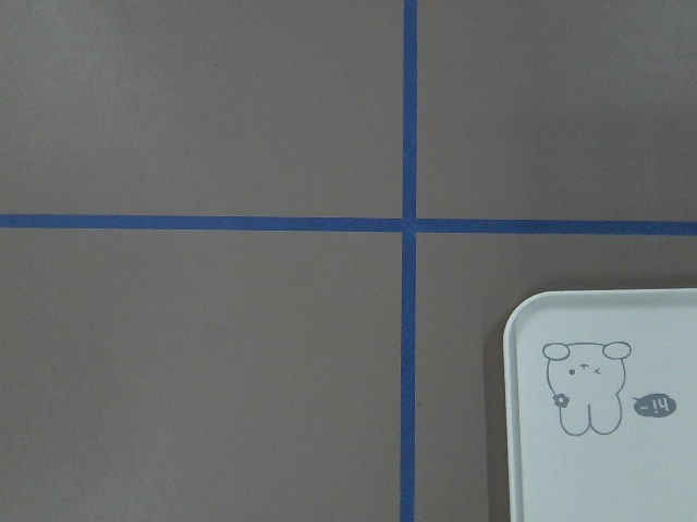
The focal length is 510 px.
The scene depth at the spot at pixel (257, 426) is 35.4 centimetres.
The photo places the spot at pixel (592, 122) at a depth of 36.2 centimetres.
In this image, the depth of the spot at pixel (243, 356) is roughly 35.8 centimetres.
The spot at pixel (3, 477) is at a depth of 35.7 centimetres.
The range from the camera to the spot at pixel (584, 184) is 35.8 centimetres.
The spot at pixel (653, 171) and the spot at pixel (243, 356) sit about 31.8 centimetres from each other.
